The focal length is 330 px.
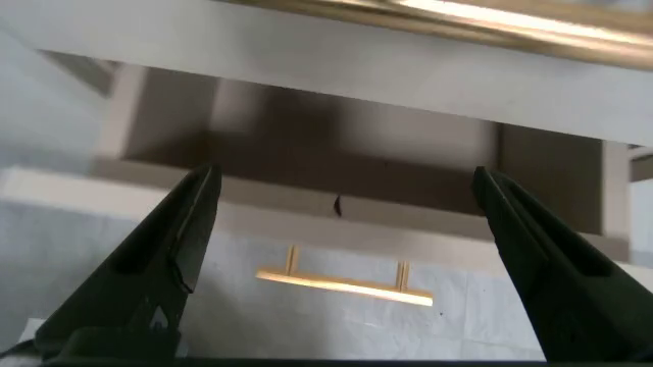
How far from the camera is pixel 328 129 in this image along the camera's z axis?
37.9 cm

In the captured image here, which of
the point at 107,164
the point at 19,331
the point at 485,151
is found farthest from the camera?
the point at 19,331

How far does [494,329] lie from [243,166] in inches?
23.68

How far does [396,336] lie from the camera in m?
0.656

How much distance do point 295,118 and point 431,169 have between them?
0.537ft

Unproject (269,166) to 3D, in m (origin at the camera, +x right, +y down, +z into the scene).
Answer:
(-0.062, -0.020, 0.372)

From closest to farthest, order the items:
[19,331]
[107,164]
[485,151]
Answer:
[107,164] → [485,151] → [19,331]

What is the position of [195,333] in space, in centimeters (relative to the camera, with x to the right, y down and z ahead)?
(-25.8, 29.7, 65.9)

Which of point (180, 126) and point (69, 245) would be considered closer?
point (180, 126)

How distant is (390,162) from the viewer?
0.375 meters

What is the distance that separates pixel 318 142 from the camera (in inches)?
14.86

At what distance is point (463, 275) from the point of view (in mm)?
673

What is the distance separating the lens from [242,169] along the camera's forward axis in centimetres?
37.1

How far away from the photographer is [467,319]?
2.170ft

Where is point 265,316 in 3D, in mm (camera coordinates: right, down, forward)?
(-118, 263, 660)

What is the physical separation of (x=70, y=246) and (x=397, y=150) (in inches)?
27.97

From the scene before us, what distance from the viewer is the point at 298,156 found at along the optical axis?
0.375m

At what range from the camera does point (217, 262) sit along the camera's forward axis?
676 mm

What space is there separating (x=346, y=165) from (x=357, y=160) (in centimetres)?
1.4

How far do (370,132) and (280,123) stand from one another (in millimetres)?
104

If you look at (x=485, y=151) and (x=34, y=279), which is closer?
(x=485, y=151)

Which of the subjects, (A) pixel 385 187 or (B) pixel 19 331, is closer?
(A) pixel 385 187

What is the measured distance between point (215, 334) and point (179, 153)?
1.590ft
